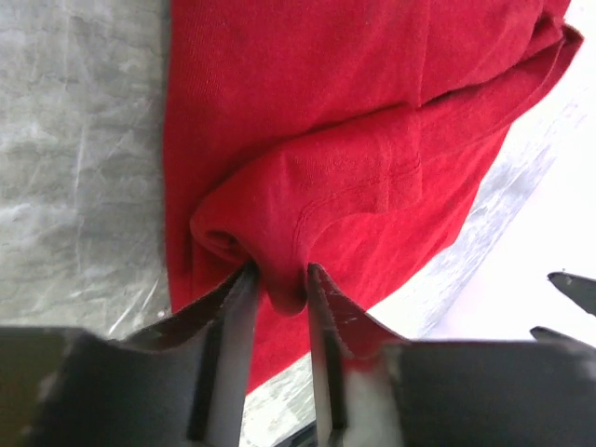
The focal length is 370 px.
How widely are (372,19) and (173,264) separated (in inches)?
4.70

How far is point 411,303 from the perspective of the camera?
1.474ft

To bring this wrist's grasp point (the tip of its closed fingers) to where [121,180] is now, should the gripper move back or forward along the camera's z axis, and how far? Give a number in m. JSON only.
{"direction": "back", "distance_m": 0.032}

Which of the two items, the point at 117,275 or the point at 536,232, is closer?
the point at 117,275

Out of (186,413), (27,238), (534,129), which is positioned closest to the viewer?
(186,413)

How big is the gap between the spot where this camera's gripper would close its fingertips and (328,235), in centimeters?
4.9

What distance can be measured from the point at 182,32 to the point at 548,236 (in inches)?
25.42

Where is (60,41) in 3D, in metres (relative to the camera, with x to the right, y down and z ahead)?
(-0.058, -0.045, 0.088)

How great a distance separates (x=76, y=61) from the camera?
0.303 ft

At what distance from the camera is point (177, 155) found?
0.120 m

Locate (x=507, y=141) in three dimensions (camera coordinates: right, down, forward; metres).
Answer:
(0.201, -0.081, 0.345)

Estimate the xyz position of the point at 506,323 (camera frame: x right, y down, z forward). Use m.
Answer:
(0.360, 0.168, 0.620)

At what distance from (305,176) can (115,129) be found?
0.068 m

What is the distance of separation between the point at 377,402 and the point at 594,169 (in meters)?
0.667

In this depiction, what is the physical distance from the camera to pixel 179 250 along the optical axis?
0.144 meters

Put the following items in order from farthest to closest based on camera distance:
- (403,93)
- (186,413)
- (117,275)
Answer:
(403,93) → (117,275) → (186,413)

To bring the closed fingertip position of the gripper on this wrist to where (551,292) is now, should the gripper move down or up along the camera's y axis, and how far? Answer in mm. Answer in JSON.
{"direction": "down", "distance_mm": 89}

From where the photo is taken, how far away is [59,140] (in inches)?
3.92

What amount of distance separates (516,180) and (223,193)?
44.7cm

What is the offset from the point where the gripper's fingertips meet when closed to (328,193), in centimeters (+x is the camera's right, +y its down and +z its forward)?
(1.9, -3.1, 0.4)

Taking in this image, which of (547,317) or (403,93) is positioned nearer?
(403,93)

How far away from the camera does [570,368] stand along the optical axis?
3.2 cm

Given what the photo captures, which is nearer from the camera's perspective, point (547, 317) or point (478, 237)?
point (478, 237)

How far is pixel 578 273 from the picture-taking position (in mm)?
549

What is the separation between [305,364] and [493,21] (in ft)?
0.929

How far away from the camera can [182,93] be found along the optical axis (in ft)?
0.353

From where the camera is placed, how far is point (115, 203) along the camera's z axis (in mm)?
121
